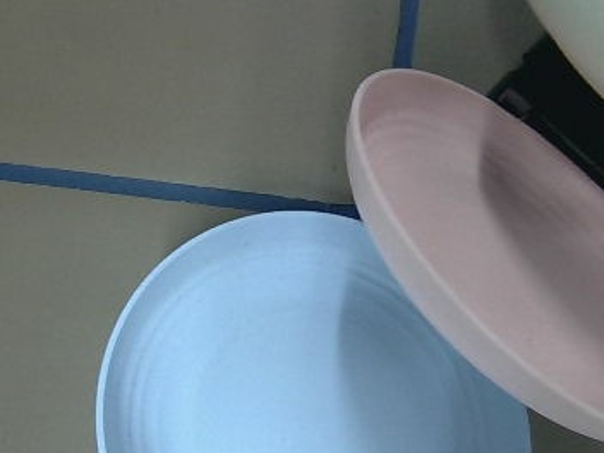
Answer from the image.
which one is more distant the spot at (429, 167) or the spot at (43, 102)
spot at (43, 102)
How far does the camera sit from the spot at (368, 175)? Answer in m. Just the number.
0.278
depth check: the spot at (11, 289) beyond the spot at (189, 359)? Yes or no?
Yes
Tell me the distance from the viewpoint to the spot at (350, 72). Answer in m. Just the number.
0.440
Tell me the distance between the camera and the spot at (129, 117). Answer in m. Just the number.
0.443
